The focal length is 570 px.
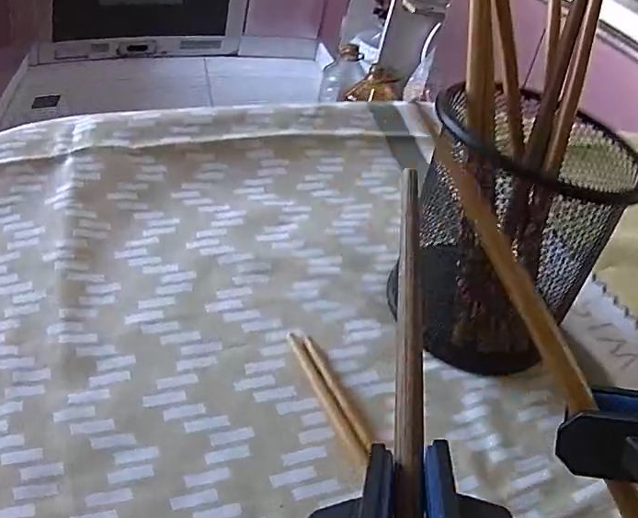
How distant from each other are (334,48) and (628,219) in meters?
2.068

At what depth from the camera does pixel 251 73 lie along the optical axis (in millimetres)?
2226

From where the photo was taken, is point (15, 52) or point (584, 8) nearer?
point (584, 8)

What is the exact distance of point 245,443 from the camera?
0.616 feet

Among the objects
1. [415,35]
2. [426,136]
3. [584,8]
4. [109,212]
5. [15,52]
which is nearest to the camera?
[584,8]

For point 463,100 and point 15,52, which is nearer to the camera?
point 463,100

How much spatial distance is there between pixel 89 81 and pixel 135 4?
37.8 cm

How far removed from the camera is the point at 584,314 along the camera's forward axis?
26.7cm

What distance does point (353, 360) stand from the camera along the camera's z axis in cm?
22.4

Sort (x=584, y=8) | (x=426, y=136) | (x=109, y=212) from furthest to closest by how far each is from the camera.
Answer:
(x=426, y=136) → (x=109, y=212) → (x=584, y=8)

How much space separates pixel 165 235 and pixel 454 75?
1220mm

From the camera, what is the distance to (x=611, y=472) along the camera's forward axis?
0.123 meters

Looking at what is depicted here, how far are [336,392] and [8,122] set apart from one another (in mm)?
1947

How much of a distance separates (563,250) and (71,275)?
0.200 metres

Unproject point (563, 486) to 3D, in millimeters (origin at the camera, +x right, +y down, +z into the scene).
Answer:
(91, 86, 187)

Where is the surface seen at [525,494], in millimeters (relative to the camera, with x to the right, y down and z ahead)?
(74, 86, 184)

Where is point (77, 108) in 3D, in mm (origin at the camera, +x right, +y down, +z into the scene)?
(-864, -539, 1834)

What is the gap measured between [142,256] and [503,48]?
0.182 metres

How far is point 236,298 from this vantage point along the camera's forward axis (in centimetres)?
24.1

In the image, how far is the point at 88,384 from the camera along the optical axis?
0.638 ft

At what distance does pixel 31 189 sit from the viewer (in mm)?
266

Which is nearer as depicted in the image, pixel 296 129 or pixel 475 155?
pixel 475 155

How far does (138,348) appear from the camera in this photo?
0.211 m
